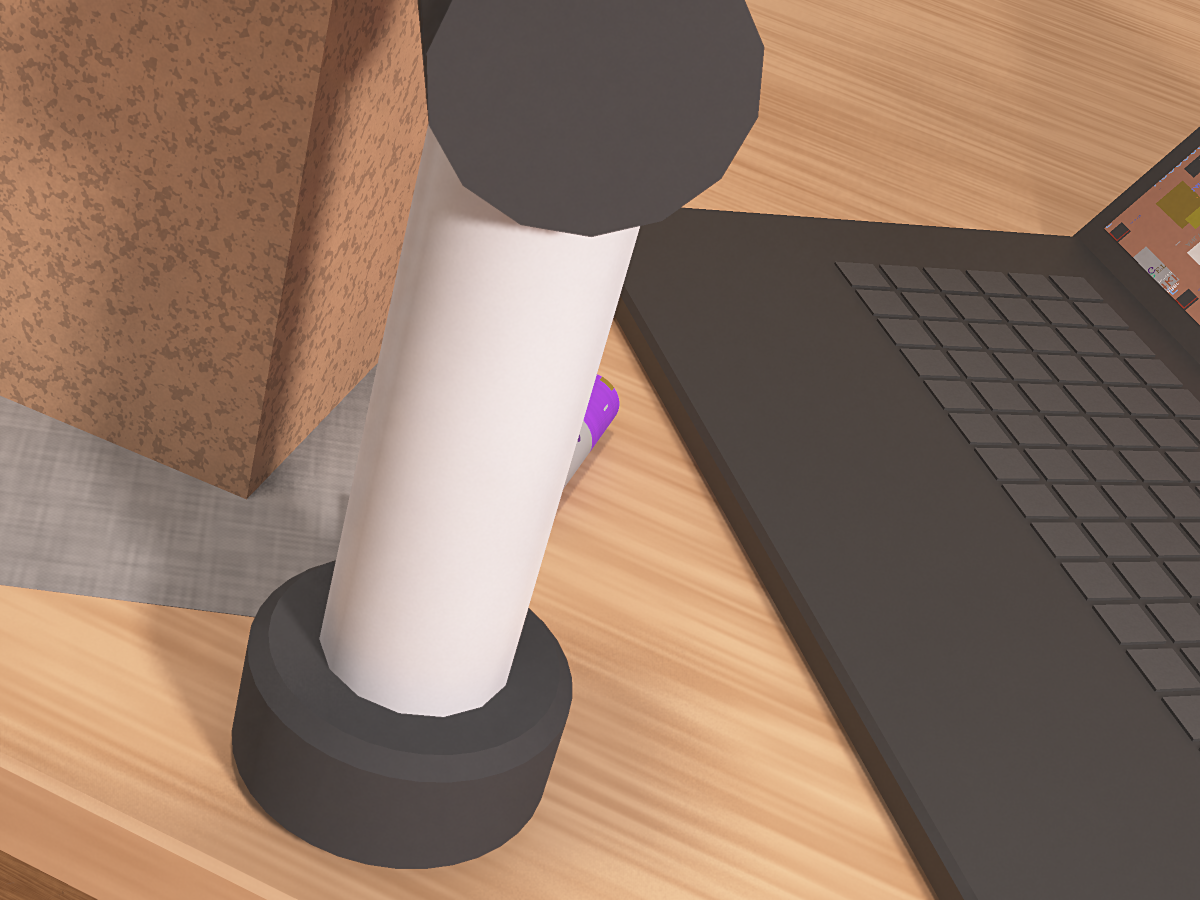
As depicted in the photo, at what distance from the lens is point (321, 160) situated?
444 millimetres

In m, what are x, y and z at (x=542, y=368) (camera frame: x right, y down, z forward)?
(-0.011, -0.015, 0.341)

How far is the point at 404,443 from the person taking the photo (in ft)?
1.16

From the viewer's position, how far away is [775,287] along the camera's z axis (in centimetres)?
64.1

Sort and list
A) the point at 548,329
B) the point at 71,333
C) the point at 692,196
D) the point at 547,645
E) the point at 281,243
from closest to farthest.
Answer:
1. the point at 692,196
2. the point at 548,329
3. the point at 547,645
4. the point at 281,243
5. the point at 71,333

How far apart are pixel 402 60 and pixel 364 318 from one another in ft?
0.28

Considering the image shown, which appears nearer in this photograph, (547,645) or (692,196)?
(692,196)

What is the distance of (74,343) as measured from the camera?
19.02 inches

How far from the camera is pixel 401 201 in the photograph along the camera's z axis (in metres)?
0.52

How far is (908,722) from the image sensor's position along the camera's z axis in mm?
464

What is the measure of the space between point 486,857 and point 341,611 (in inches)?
2.69

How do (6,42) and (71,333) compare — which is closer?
(6,42)

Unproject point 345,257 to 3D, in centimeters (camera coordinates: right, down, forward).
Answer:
(-6.9, -5.2, 49.1)

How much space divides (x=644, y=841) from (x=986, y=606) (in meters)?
0.14

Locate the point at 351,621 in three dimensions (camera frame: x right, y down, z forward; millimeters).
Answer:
(-52, 36, 383)

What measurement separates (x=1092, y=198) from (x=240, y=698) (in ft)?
1.75

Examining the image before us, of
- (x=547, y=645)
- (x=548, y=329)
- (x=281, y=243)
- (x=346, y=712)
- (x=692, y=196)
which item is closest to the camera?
(x=692, y=196)

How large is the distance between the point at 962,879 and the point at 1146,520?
19.1 cm

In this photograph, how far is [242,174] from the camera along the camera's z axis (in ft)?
1.45

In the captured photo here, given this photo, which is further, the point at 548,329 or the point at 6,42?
the point at 6,42

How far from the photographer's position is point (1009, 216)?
773 mm

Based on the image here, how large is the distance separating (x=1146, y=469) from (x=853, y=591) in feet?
0.49

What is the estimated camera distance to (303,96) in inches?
16.74
